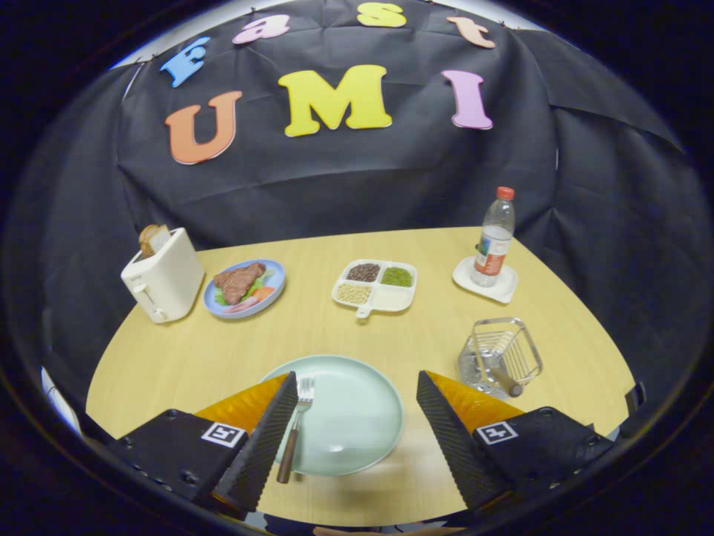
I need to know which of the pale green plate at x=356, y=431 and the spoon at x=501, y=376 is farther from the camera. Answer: pale green plate
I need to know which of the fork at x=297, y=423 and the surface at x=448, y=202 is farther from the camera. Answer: surface at x=448, y=202
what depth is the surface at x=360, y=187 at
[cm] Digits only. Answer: 78.5
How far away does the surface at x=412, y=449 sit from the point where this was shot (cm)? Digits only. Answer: 19.1
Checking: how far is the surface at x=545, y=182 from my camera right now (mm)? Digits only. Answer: 672
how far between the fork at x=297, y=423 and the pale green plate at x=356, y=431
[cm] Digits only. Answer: 7.5
